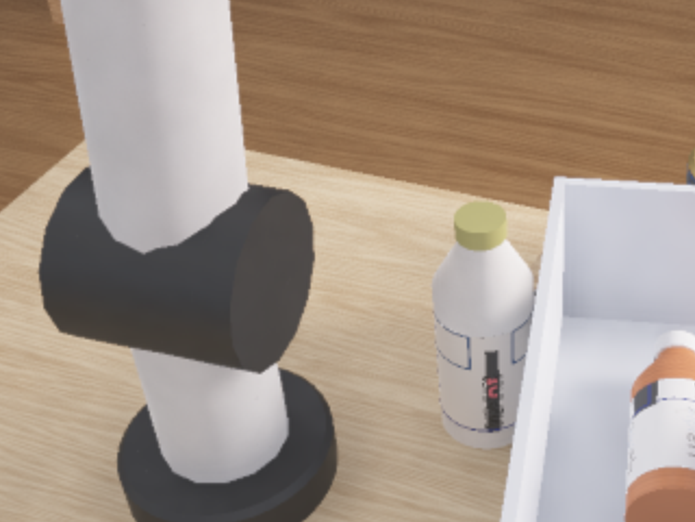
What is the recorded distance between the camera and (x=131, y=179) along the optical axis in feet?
1.86

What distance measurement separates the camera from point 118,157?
56.3 cm

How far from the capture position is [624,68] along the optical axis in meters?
2.35

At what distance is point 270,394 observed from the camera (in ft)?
2.22

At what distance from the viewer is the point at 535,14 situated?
8.412ft

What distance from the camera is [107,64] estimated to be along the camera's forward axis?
537mm
